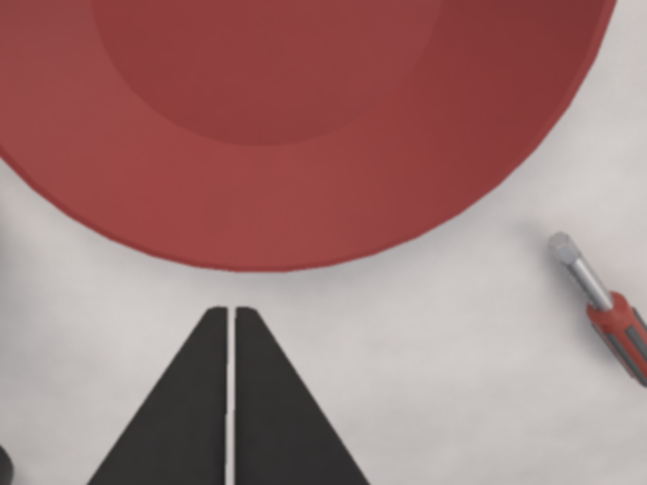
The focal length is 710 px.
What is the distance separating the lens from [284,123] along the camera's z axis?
0.221 meters

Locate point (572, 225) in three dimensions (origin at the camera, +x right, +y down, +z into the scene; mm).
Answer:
(88, -6, 268)

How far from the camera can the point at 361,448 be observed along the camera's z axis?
1.177 ft

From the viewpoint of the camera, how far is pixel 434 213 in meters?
0.227

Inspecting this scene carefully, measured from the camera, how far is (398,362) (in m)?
0.315

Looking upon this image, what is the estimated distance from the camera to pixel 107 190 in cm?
21.3

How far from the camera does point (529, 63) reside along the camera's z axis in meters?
0.200

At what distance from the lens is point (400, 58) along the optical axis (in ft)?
0.689

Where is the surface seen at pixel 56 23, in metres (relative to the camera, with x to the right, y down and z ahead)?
(-0.073, -0.060, 0.185)

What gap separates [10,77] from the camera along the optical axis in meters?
0.185

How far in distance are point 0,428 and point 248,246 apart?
181mm

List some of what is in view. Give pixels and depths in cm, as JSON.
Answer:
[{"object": "plate", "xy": [269, 23], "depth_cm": 19.8}, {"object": "screwdriver", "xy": [615, 318], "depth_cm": 28.3}]
